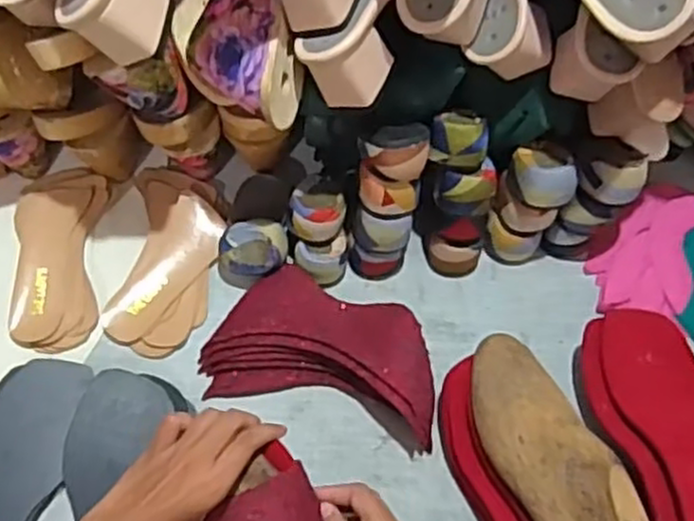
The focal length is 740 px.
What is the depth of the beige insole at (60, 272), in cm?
70.0
